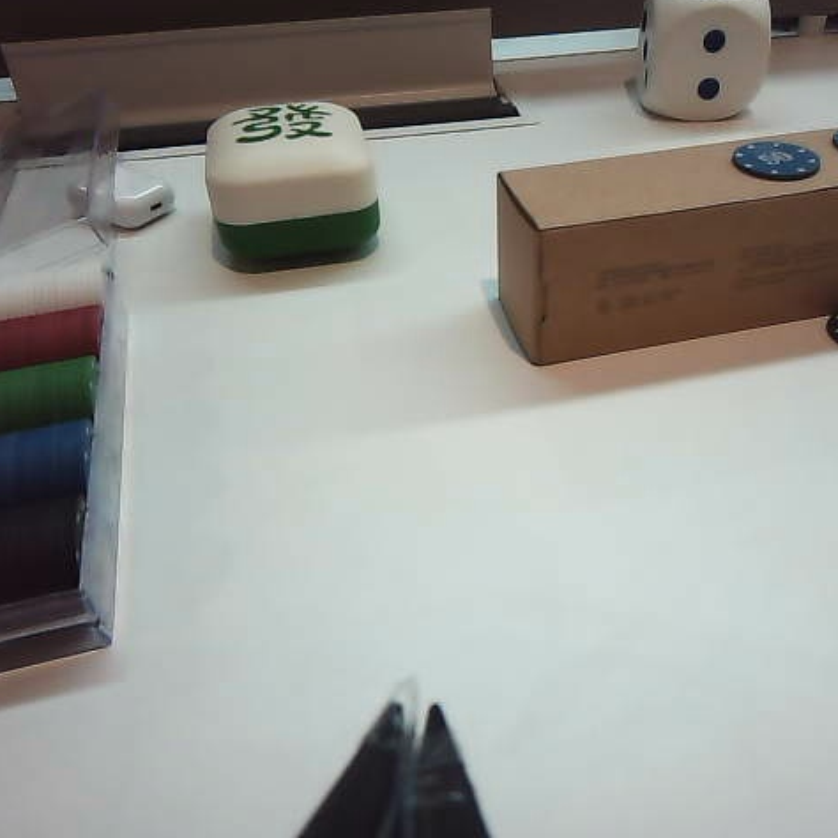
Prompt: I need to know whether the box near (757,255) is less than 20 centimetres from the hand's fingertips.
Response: No

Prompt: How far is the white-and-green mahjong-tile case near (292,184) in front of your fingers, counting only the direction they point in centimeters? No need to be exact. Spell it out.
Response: Thirty-five centimetres

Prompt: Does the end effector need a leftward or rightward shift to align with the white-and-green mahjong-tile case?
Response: Left

